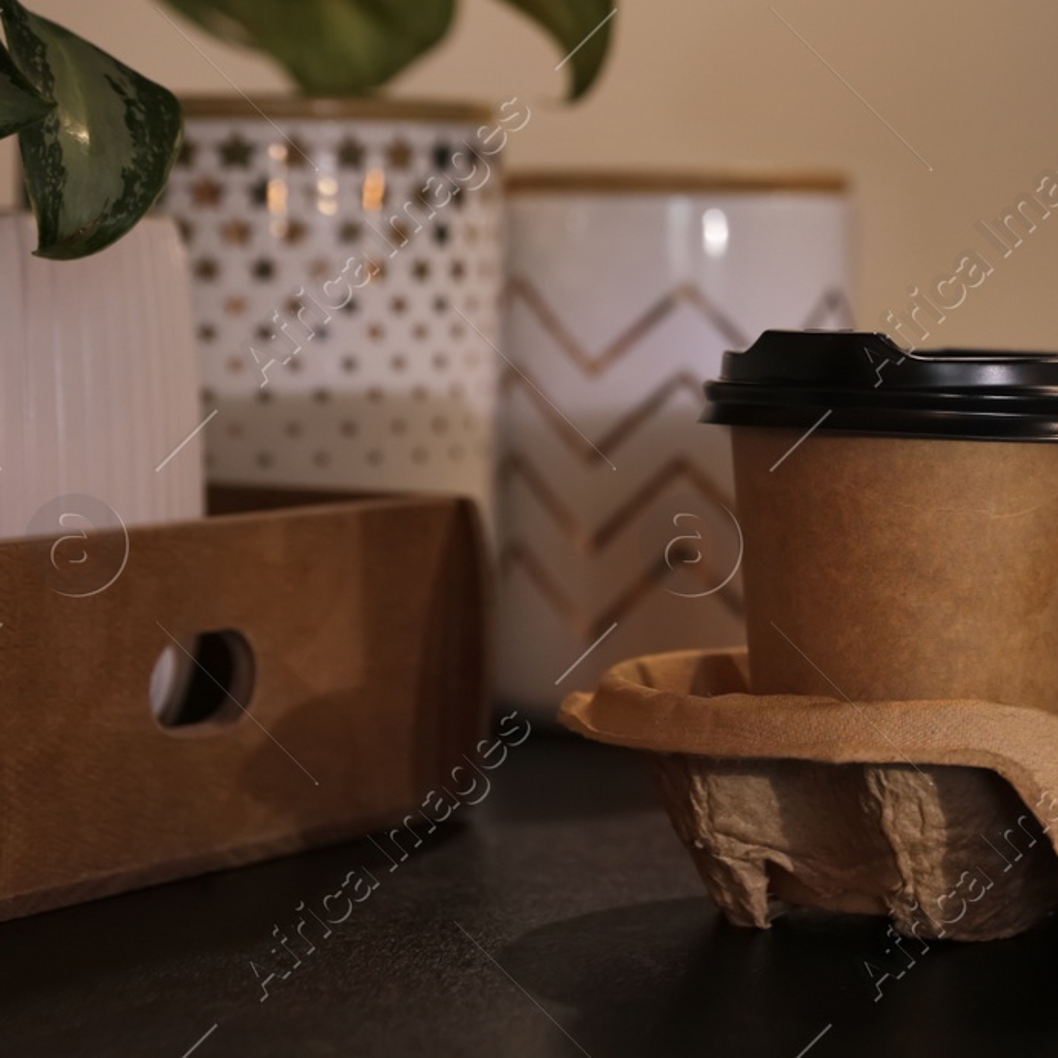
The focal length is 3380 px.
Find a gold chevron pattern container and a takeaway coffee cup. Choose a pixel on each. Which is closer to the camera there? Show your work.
Gold chevron pattern container: at (638, 403), depth ≈ 80.9 cm
Takeaway coffee cup: at (919, 513), depth ≈ 60.8 cm
Comparison: 60.8 < 80.9
Closer: takeaway coffee cup
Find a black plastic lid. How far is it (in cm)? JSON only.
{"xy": [919, 390], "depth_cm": 60.6}
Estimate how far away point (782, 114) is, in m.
1.24
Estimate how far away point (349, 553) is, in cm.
69.8
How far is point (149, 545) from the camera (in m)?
0.66
